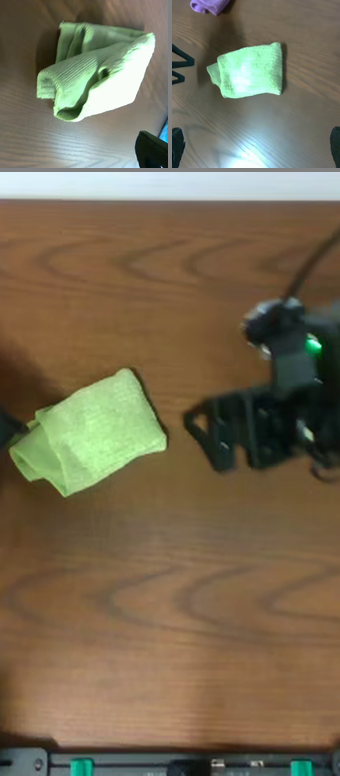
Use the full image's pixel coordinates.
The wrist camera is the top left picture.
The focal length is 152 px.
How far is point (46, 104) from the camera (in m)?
0.19
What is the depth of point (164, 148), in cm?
6.9
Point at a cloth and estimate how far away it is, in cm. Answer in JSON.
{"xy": [96, 88], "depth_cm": 15.3}
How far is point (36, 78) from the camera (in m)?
0.17
